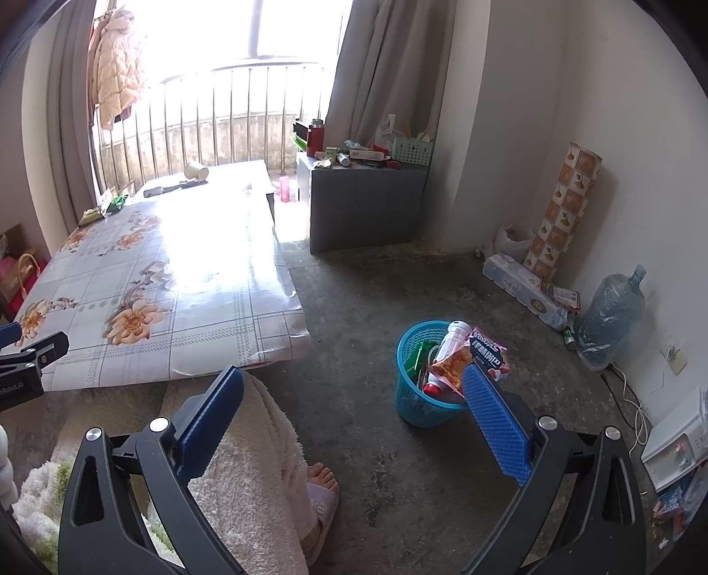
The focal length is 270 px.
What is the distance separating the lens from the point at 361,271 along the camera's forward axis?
1221 millimetres

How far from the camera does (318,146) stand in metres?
1.18

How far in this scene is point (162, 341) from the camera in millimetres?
252

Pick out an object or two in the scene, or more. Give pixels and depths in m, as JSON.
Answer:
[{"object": "blue basket", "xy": [414, 398], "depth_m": 0.583}]

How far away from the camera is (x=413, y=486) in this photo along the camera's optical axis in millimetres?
557

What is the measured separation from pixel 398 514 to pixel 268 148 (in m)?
2.56

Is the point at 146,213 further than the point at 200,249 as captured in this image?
Yes

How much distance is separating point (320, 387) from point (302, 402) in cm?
7.5

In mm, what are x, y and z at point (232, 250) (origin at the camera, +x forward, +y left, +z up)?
(400, 191, 69)

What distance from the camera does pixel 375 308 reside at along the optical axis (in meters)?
1.05

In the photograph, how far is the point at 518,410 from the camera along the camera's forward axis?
2.96 inches

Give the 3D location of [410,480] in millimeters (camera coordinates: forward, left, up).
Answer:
(570, -150, -482)

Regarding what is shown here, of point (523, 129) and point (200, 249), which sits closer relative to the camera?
point (200, 249)

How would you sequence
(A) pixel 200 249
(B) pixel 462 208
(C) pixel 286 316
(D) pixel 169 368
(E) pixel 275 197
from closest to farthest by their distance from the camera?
(D) pixel 169 368 → (C) pixel 286 316 → (A) pixel 200 249 → (B) pixel 462 208 → (E) pixel 275 197

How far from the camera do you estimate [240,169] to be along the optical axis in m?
0.91

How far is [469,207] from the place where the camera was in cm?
126.6

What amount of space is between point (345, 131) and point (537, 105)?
1071 mm

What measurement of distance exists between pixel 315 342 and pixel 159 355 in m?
0.68
